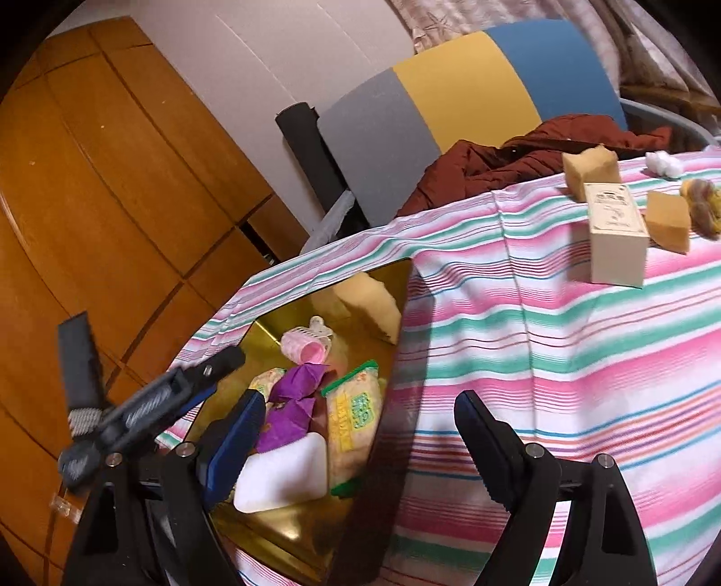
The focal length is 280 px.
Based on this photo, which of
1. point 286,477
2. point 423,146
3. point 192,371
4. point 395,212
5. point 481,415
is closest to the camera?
point 481,415

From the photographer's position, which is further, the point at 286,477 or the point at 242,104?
the point at 242,104

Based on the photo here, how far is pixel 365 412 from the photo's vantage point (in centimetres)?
19.8

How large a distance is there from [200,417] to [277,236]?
1.153 m

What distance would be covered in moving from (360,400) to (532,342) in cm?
13.8

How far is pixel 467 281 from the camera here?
0.821 ft

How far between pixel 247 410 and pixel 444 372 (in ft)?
0.519

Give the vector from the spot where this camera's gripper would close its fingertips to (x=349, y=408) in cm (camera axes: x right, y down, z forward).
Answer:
(-0.8, 3.6, 8.2)

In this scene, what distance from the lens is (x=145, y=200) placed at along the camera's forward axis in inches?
29.01

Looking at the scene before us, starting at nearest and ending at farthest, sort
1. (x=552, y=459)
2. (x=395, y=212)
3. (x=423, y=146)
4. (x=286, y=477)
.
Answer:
(x=552, y=459), (x=286, y=477), (x=423, y=146), (x=395, y=212)

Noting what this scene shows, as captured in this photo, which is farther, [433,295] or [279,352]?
[279,352]

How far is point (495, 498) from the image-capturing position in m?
0.064

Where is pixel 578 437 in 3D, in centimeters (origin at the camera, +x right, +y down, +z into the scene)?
(13.2, 7.3, 11.6)

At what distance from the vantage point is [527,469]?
62 mm

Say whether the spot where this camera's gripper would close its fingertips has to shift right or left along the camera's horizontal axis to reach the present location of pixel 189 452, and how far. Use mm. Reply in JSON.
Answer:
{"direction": "left", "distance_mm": 54}

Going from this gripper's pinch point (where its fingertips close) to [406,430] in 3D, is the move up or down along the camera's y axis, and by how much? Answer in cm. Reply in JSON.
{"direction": "down", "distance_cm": 3.9}

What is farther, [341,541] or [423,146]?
[423,146]

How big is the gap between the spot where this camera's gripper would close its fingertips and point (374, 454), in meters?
0.040

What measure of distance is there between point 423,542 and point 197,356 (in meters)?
0.697

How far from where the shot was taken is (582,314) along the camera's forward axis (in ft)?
0.530

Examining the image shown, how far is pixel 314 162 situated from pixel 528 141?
891 millimetres

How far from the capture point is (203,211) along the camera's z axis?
3.157 ft

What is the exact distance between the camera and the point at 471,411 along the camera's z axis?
0.309 ft

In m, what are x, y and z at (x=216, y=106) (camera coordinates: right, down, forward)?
(-0.759, -1.119, 1.017)

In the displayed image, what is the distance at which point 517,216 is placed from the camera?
0.964 ft

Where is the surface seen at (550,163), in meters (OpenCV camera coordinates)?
(0.353, -0.282, 0.363)

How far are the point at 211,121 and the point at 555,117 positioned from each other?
149.5 cm
